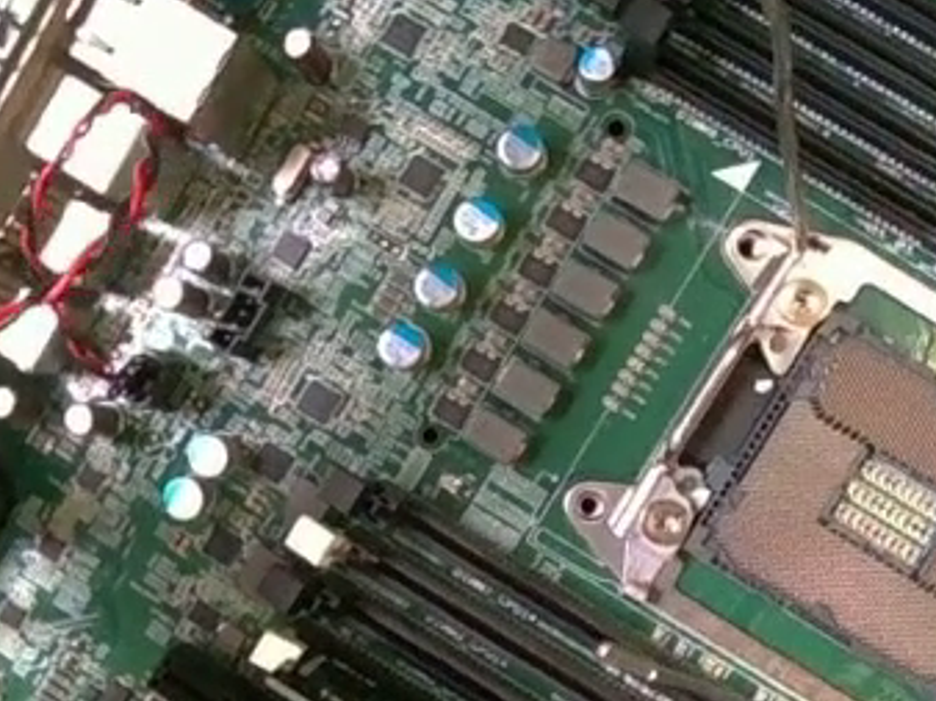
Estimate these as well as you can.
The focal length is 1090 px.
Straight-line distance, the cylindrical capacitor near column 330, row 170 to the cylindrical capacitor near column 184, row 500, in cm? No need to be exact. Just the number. 7
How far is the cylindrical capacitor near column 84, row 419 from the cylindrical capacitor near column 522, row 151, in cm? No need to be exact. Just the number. 9
